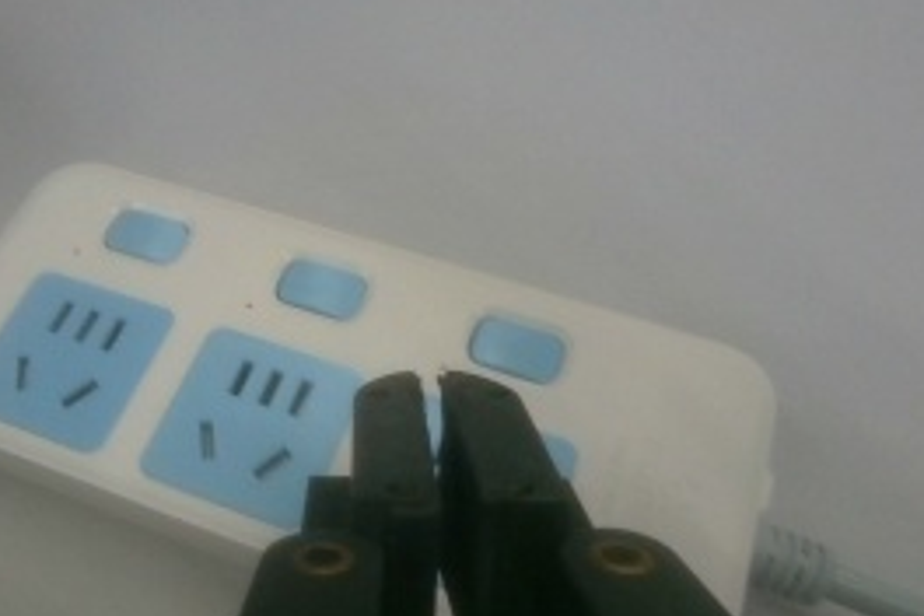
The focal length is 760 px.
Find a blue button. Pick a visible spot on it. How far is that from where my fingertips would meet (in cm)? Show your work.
Where the fingertips would meet: at (422, 429), depth ≈ 11.2 cm
Blue button: at (323, 288), depth ≈ 15.9 cm
Ahead = object depth - fingertip depth = 15.9 - 11.2 = 4.7 cm
Right of the fingertips ≈ -1.7 cm
Down from the fingertips ≈ -2.7 cm
Straight-line distance = sqrt(ahead^2 + right^2 + down^2) = sqrt(4.7^2 + (-1.7)^2 + (-2.7)^2) = 5.7 cm
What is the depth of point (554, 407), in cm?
14.6
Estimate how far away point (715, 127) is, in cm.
21.4
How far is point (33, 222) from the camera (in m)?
0.172
